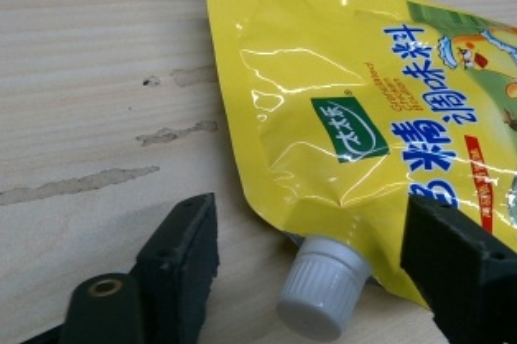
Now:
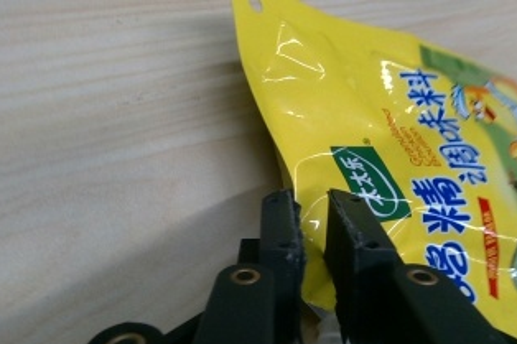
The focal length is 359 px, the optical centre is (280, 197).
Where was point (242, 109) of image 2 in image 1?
hidden
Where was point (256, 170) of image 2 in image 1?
hidden
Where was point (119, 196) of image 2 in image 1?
hidden
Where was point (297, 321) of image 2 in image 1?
on the gripper
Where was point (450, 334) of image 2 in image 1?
on the gripper
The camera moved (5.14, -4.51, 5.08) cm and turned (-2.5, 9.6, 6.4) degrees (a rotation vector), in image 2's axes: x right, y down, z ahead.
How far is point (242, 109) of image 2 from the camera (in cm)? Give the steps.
Same point in image 1: hidden, so can't triangulate
Estimated depth ≈ 14.2 cm
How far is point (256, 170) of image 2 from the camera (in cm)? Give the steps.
Same point in image 1: hidden, so can't triangulate
Estimated depth ≈ 13.0 cm
